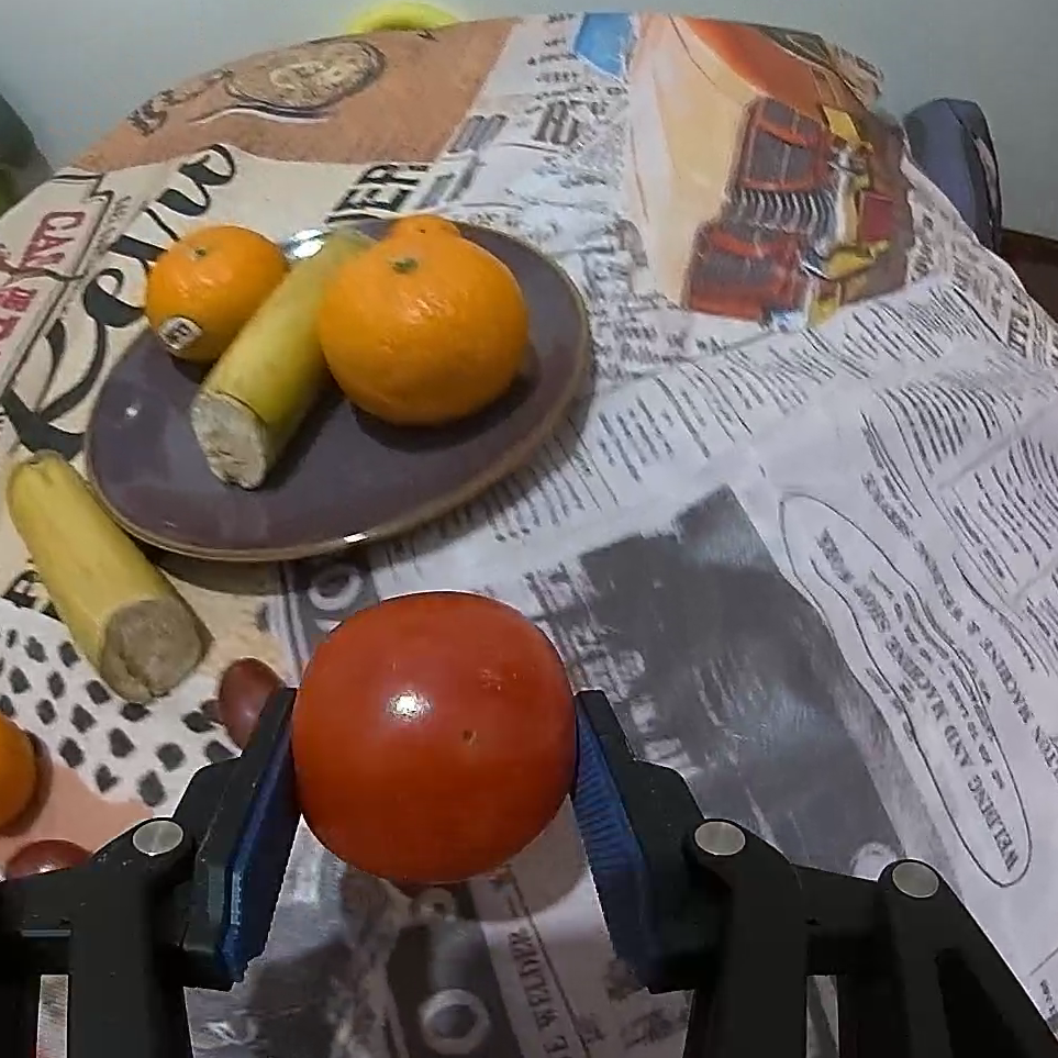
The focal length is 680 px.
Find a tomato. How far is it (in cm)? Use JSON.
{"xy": [436, 711], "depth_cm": 9.4}
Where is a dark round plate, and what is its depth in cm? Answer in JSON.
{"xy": [356, 478], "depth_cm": 21.7}
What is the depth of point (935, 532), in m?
0.169
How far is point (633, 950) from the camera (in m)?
0.068
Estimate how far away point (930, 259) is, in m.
0.237
